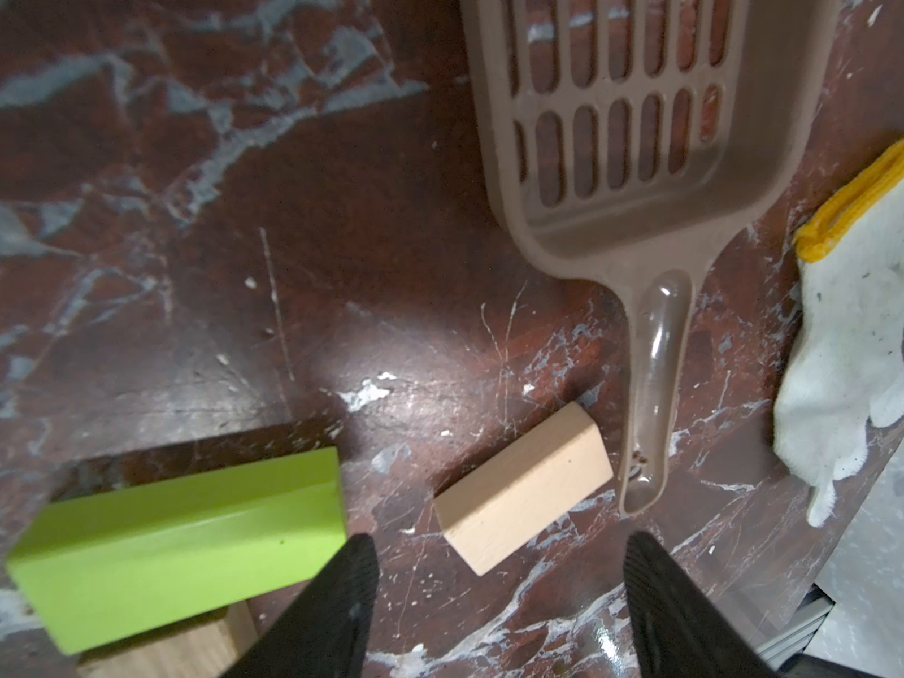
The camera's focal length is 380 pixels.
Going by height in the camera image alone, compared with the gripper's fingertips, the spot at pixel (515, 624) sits lower.
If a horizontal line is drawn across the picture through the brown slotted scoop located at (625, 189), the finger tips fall below it.
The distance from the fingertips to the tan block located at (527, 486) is 3.0 cm.
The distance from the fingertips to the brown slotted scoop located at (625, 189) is 9.9 cm.
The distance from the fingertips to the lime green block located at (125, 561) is 8.2 cm.
